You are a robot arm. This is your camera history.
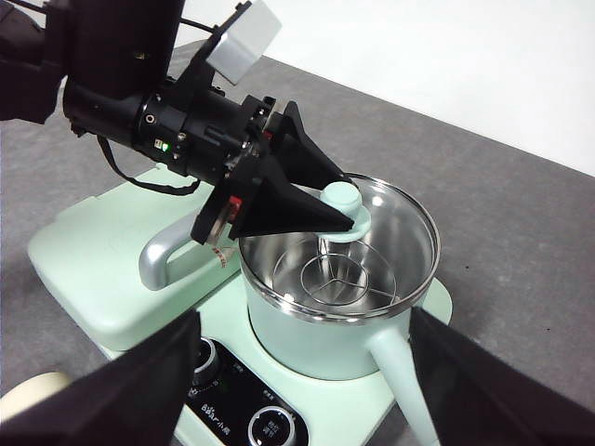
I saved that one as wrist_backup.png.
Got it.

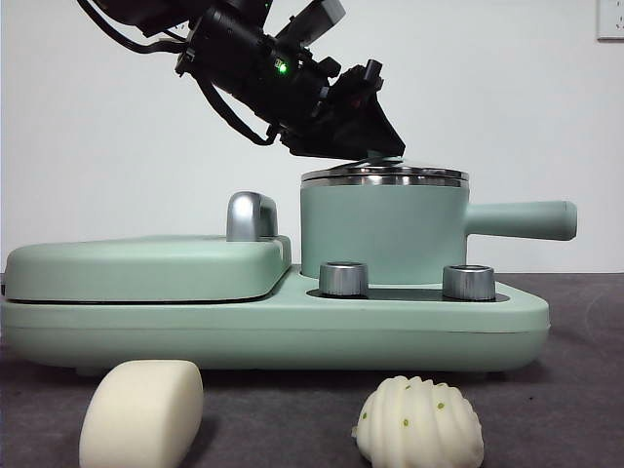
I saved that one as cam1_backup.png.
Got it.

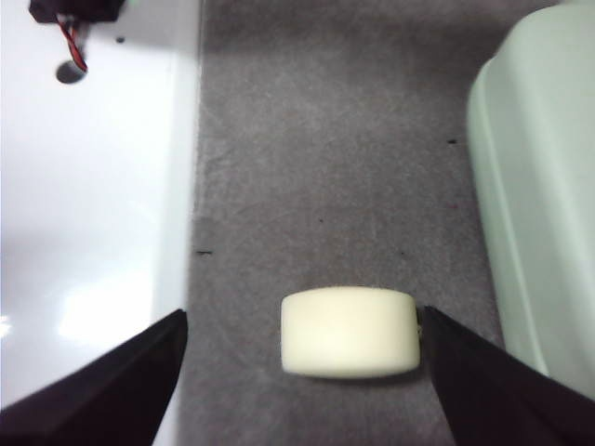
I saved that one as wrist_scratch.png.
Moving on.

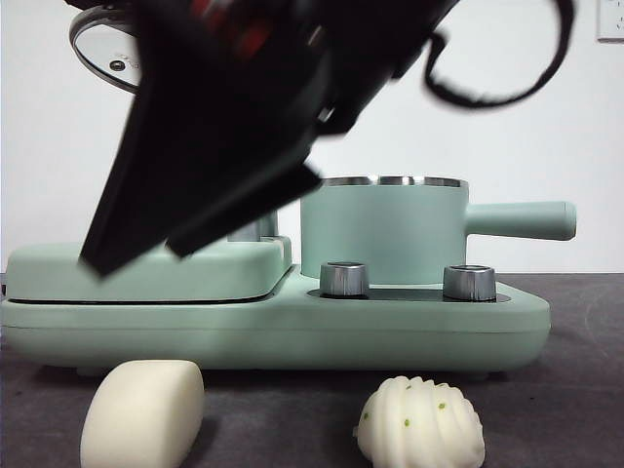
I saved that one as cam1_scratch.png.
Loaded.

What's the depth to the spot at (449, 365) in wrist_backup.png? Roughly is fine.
It's 93 millimetres away.

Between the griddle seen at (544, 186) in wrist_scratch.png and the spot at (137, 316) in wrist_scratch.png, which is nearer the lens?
The griddle seen at (544, 186) in wrist_scratch.png is nearer.

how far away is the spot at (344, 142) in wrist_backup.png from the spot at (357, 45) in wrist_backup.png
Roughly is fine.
Straight line: 219 millimetres.

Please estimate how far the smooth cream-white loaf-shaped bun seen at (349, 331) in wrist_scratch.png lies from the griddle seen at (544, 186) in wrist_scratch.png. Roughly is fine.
Around 92 millimetres.

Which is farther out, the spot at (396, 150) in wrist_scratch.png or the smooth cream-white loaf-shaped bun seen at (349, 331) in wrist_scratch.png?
The spot at (396, 150) in wrist_scratch.png is further away.

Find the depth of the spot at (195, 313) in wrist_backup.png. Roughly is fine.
Roughly 118 millimetres.

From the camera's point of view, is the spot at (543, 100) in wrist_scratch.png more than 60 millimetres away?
Yep.

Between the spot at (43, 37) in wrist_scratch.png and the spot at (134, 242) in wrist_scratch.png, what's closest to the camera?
the spot at (134, 242) in wrist_scratch.png

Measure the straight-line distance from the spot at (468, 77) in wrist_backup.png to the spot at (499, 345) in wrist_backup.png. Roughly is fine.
I'd say 447 millimetres.

